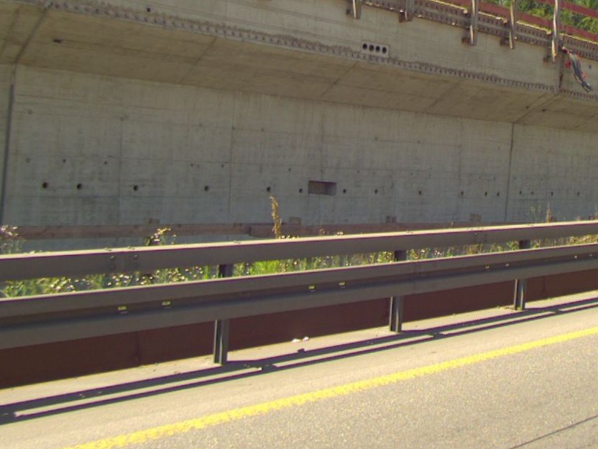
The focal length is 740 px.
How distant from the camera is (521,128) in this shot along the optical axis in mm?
15317

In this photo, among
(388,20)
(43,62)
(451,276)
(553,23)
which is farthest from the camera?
(553,23)

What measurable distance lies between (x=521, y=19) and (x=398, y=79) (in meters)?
3.16

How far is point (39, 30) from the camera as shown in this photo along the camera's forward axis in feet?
28.5

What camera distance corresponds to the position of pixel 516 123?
15216 mm

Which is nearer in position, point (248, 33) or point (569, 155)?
point (248, 33)

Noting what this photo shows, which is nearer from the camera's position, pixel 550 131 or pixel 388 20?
pixel 388 20

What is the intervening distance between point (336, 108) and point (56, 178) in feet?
15.6

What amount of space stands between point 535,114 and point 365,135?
4612mm

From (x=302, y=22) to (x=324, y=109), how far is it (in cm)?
196

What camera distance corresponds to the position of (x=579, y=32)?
566 inches

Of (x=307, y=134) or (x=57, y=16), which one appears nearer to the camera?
(x=57, y=16)

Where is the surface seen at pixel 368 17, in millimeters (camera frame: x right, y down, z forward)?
(1076, -3061, 11122)

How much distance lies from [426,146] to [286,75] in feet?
12.4

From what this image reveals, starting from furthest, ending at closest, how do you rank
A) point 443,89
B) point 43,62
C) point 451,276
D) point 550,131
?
point 550,131 > point 443,89 > point 43,62 > point 451,276

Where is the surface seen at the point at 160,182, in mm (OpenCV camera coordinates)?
(-1926, -576, 10501)

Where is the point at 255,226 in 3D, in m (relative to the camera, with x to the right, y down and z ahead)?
(-0.55, 0.02, 9.53)

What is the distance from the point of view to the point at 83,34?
8971 millimetres

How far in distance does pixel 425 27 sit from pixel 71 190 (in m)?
6.09

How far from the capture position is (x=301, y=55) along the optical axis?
34.8ft

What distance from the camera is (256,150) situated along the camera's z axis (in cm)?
1142

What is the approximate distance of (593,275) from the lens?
10.6 metres

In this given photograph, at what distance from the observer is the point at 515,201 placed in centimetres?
1541
